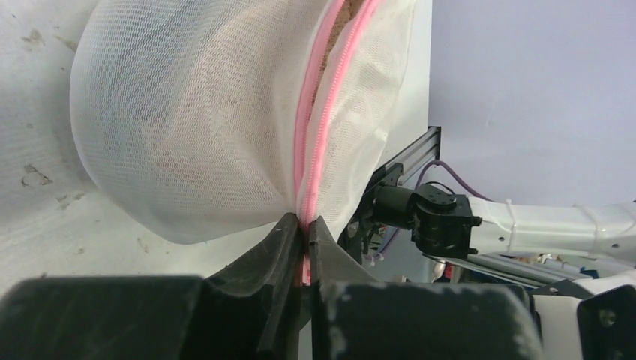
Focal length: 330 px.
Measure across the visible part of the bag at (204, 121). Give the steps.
Real span ≈ 16.5 cm
Edge pixels: (71, 121), (391, 121)
Apparent span = 391 - 71 = 320 px
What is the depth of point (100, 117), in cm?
14.4
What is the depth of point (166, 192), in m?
0.15
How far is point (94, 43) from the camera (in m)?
0.14
